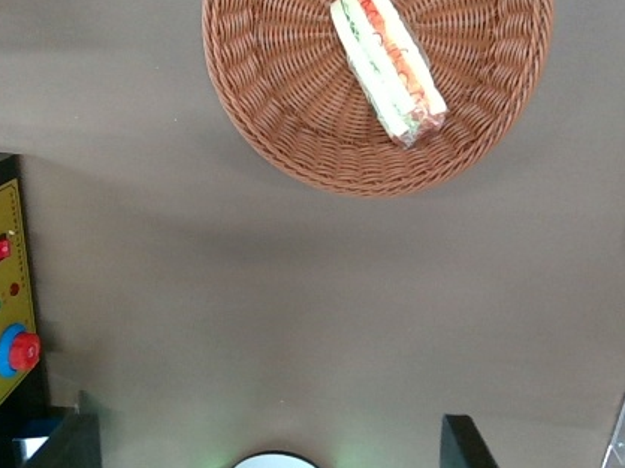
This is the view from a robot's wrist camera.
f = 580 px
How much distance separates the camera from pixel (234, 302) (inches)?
26.1 in.
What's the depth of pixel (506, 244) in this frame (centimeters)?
60.7 cm.
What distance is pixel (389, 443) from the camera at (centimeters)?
72.4 cm.
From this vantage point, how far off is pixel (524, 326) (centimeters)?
64.3 cm.
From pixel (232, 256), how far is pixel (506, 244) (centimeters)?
29.4 cm.
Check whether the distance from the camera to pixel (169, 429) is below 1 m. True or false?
True.
